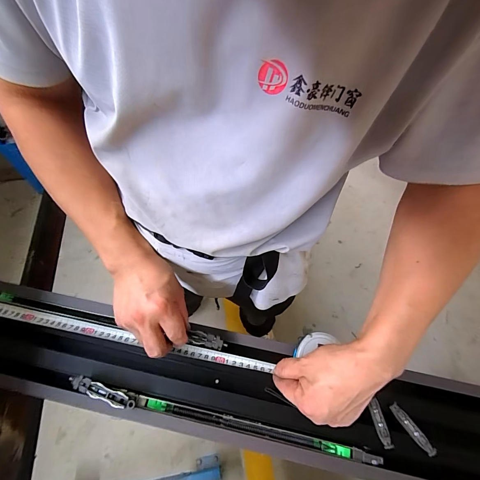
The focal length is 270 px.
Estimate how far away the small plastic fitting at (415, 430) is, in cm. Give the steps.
Opposite edges: (391, 404), (434, 456)
Actual size ≈ 8.9 cm
Size in pixels = √((434 - 391)² + (456 - 404)²) = 67 px
Distance = focal length · actual size / size in pixels = 270 · 8.9 / 67 = 35.9 cm
